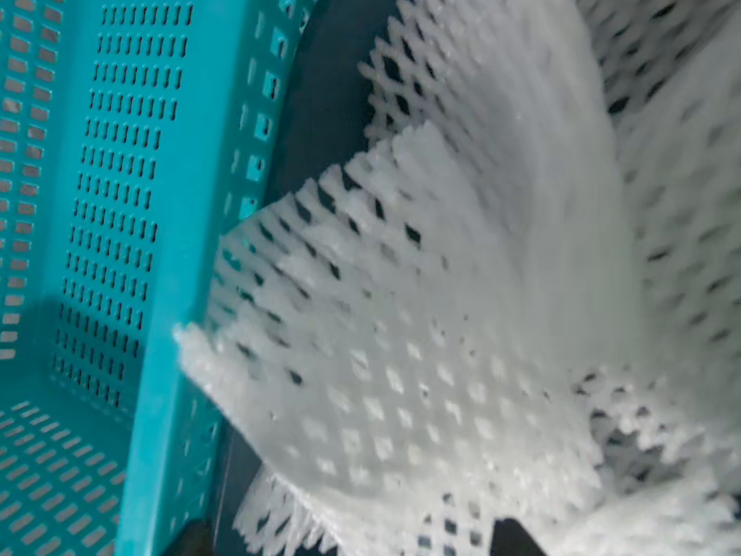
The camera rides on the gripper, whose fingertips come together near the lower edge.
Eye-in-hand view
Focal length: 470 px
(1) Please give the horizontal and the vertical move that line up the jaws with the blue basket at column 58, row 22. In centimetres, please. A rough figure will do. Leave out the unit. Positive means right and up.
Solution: -17, +9
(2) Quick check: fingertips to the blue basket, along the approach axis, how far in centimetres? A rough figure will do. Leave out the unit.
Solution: 25
